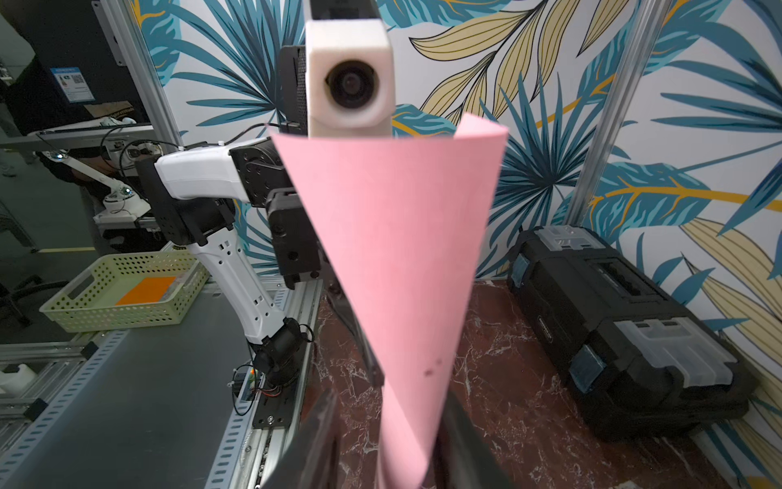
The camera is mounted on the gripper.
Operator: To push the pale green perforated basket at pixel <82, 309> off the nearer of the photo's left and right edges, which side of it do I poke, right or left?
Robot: Right
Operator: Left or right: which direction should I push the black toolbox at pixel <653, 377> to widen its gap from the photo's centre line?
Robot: Right
